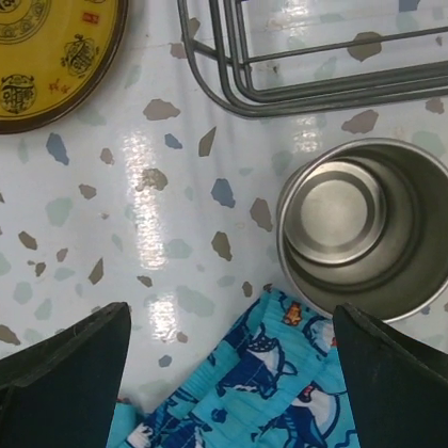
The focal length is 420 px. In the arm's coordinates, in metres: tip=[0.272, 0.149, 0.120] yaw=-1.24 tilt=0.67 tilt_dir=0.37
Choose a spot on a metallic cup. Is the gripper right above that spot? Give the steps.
Metallic cup: at (372, 229)
Where the gripper would land: (237, 253)
Error right in the picture ≈ 0.081 m
Error up in the picture ≈ 0.015 m
Picture right, in the arm's axes = (cos(yaw), sin(yaw)) = (cos(-1.24), sin(-1.24)) = (0.325, -0.946)
Picture up, in the arm's axes = (-sin(yaw), cos(yaw)) = (0.946, 0.325)
Move = error right × picture right + error up × picture up = 0.081 × (0.325, -0.946) + 0.015 × (0.946, 0.325) = (0.041, -0.072) m
Goal = tip + move = (0.272, 0.149) + (0.041, -0.072) = (0.313, 0.077) m
Distance to move = √(0.041² + (-0.072)²) = 0.083 m
Lined up (within 0.02 m)? 0.083 ≥ 0.02, so no
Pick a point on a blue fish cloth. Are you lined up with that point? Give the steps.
Blue fish cloth: at (246, 437)
Where the gripper would land: (237, 253)
Error right in the picture ≈ 0.008 m
Error up in the picture ≈ -0.104 m
Picture right, in the arm's axes = (cos(yaw), sin(yaw)) = (cos(-1.24), sin(-1.24)) = (0.325, -0.946)
Picture up, in the arm's axes = (-sin(yaw), cos(yaw)) = (0.946, 0.325)
Move = error right × picture right + error up × picture up = 0.008 × (0.325, -0.946) + (-0.104) × (0.946, 0.325) = (-0.096, -0.041) m
Goal = tip + move = (0.272, 0.149) + (-0.096, -0.041) = (0.176, 0.108) m
Distance to move = √((-0.096)² + (-0.041)²) = 0.104 m
Lined up (within 0.02 m)? 0.104 ≥ 0.02, so no
